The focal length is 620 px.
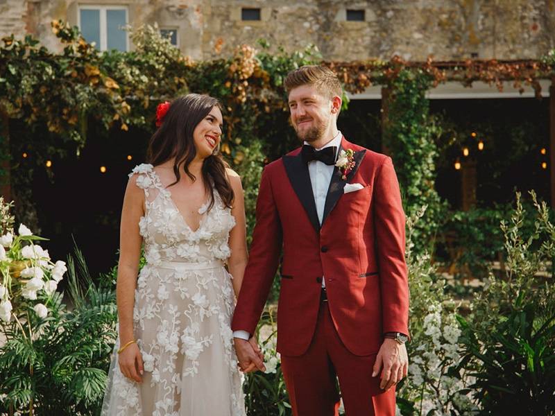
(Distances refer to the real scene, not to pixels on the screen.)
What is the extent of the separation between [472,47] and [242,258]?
1203 cm

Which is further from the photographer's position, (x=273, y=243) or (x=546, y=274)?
(x=546, y=274)

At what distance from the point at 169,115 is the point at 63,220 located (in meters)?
9.93

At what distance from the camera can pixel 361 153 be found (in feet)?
8.91

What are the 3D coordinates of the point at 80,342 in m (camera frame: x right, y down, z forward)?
(-1.11, 0.76, 3.49)

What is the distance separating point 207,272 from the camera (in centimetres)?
278

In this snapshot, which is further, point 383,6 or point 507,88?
point 383,6

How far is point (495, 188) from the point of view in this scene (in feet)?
39.7

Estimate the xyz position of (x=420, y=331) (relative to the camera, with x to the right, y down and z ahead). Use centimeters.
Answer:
(84, 73, 368)

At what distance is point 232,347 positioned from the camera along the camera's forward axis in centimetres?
276

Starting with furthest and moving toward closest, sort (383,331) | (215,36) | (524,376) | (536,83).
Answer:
(215,36), (536,83), (524,376), (383,331)

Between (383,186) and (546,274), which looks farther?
(546,274)

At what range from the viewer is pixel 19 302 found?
3633 millimetres

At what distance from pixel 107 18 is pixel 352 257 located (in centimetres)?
1051

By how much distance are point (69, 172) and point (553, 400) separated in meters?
10.5

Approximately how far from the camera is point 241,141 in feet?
28.0

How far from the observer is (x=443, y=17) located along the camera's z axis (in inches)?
528

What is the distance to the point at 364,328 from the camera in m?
2.55

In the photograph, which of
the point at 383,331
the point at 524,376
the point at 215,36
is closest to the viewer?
the point at 383,331

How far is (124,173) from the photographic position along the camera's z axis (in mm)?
12205

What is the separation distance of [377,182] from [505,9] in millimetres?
12520

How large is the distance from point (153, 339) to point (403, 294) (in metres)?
1.09

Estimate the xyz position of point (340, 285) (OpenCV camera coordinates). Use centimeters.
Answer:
(26, 32, 256)
